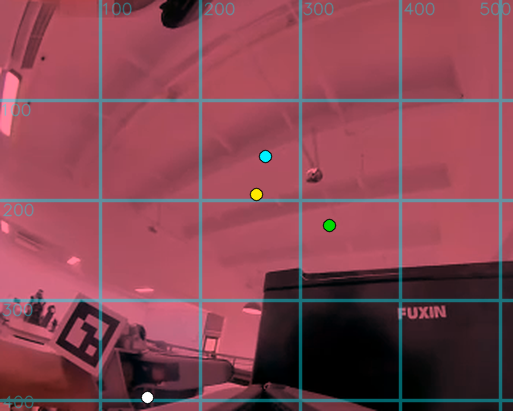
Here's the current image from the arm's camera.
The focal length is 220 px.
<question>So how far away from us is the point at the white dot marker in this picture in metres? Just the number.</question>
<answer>0.18</answer>
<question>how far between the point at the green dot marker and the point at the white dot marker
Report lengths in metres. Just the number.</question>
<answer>4.48</answer>
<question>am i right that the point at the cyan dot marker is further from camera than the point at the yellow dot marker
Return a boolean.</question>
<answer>False</answer>
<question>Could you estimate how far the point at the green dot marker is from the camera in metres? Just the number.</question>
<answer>4.36</answer>
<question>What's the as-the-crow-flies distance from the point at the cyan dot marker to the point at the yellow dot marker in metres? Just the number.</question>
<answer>0.92</answer>
